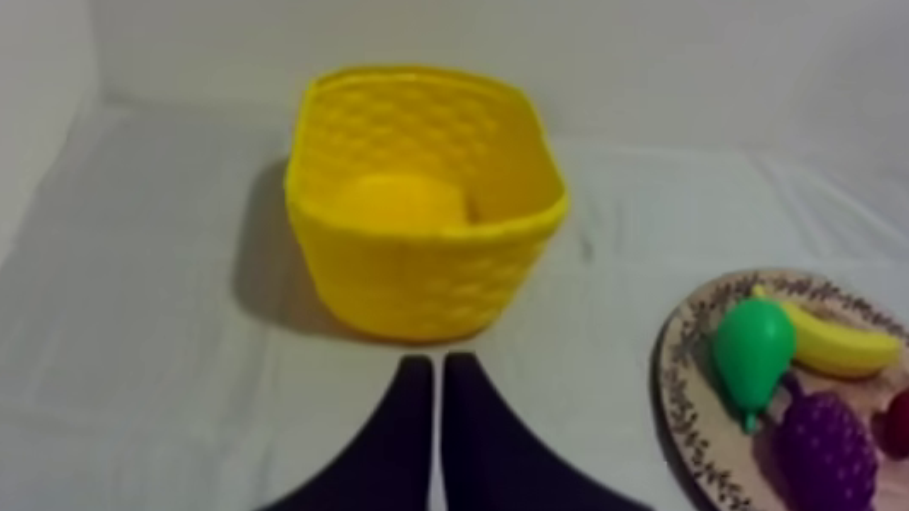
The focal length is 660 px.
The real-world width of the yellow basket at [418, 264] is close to 0.18 metres.
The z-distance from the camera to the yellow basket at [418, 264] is 0.41 metres.
